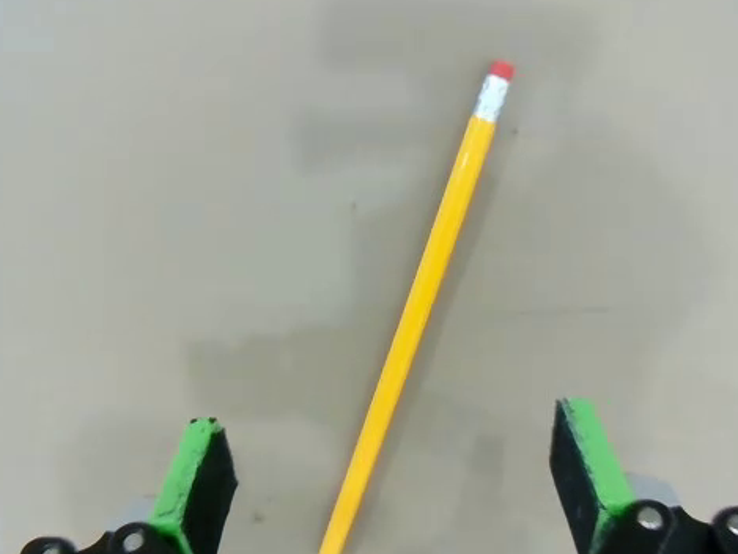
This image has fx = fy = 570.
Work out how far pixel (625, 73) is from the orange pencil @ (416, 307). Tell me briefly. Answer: The estimated distance from the orange pencil @ (416, 307) to pixel (625, 73) is 3.8 in.
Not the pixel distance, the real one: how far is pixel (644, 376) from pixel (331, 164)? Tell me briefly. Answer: The actual distance between pixel (644, 376) and pixel (331, 164) is close to 5.0 in.
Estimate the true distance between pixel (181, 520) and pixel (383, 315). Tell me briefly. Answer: Measured point to point, pixel (181, 520) and pixel (383, 315) are 3.8 in apart.
